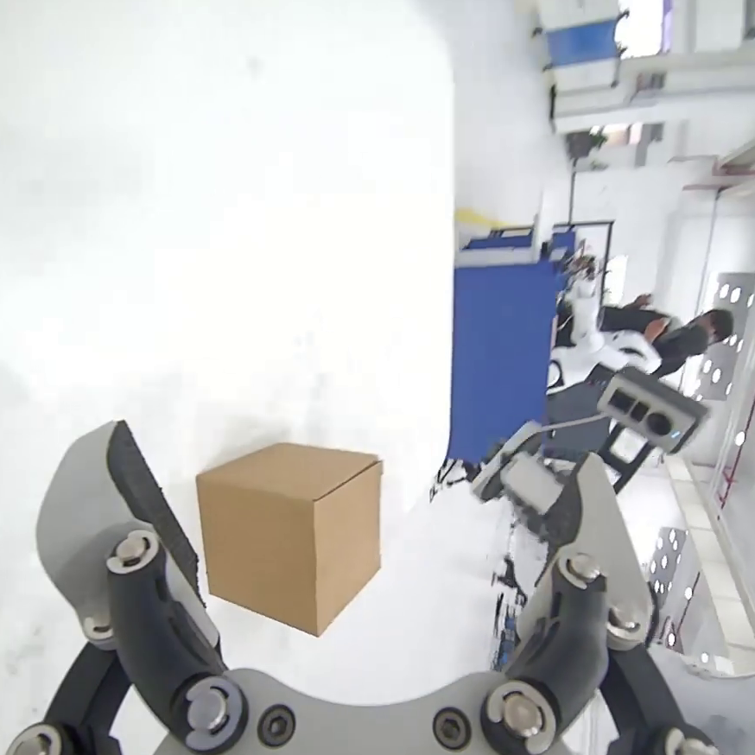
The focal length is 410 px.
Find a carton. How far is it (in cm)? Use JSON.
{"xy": [290, 533], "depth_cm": 21.5}
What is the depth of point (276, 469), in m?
0.25
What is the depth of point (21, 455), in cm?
15.4
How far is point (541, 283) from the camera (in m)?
1.06
